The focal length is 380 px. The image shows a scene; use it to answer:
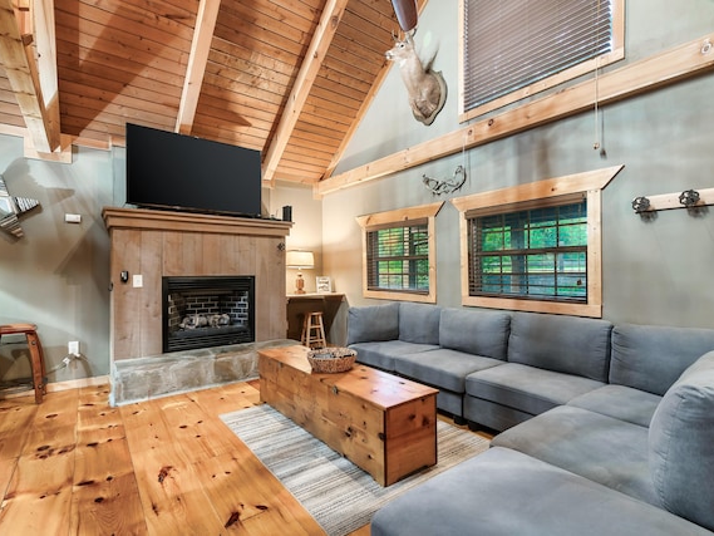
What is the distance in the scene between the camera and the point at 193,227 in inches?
164

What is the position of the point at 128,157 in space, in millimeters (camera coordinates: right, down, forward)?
(-2322, -1126, 3907)

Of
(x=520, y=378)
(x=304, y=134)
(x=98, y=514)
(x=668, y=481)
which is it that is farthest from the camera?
(x=304, y=134)

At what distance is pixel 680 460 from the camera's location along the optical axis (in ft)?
3.64

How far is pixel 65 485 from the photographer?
2.22 m

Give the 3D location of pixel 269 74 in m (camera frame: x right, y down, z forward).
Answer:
(-1.04, -2.31, 4.52)

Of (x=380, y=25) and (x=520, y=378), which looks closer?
(x=520, y=378)

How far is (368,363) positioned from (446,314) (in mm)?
936

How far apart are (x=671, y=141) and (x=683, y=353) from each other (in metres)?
1.41

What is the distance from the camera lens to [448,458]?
93.3 inches

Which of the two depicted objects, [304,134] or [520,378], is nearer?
[520,378]

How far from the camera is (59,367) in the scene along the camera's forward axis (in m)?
4.04

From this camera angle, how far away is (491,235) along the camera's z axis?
3729 mm

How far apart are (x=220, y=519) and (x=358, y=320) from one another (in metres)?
2.43

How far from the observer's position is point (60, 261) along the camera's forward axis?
4.06 metres

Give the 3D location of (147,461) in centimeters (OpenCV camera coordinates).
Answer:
(-135, 125, 247)

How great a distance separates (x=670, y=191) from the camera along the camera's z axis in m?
2.48

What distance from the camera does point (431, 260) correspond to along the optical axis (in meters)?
4.28

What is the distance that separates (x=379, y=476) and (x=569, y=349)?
168 centimetres

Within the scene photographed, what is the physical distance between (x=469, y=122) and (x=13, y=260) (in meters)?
4.81

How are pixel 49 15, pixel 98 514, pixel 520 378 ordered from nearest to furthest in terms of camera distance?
pixel 98 514 < pixel 520 378 < pixel 49 15

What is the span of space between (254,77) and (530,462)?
466cm

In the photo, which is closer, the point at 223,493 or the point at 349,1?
the point at 223,493
